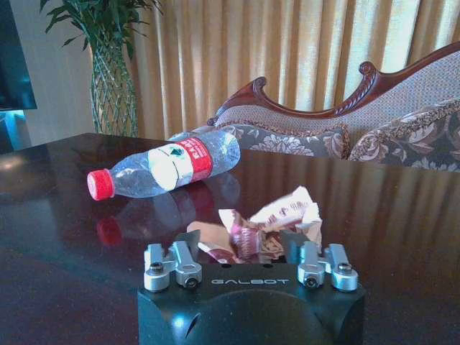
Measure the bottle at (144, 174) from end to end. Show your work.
True size ≈ 20.6 cm
Edges: (89, 191), (238, 146)
Size in pixels = √((238 − 89)² + (191 − 146)²) = 156 px
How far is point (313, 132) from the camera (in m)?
1.436
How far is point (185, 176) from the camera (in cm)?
34.6
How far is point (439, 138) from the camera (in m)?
1.152
